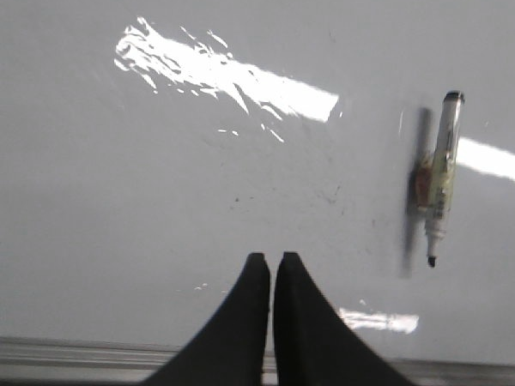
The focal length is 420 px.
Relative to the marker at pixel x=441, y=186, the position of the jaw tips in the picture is lower.
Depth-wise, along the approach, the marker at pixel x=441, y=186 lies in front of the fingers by 0.179 m.
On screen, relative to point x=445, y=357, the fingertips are higher.
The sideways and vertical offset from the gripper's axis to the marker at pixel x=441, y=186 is 0.121 m right and 0.050 m down.
